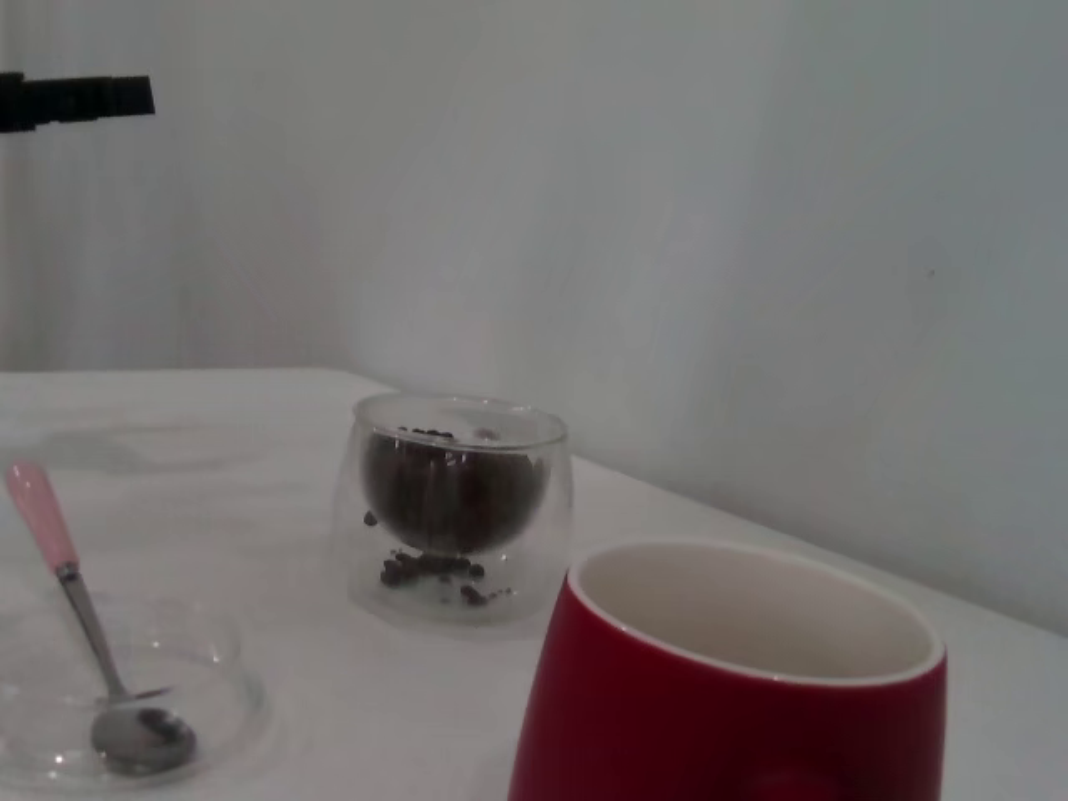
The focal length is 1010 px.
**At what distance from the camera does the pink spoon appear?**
Around 13.3 inches.

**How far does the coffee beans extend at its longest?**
Around 2.6 inches.

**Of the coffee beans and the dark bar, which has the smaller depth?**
The coffee beans.

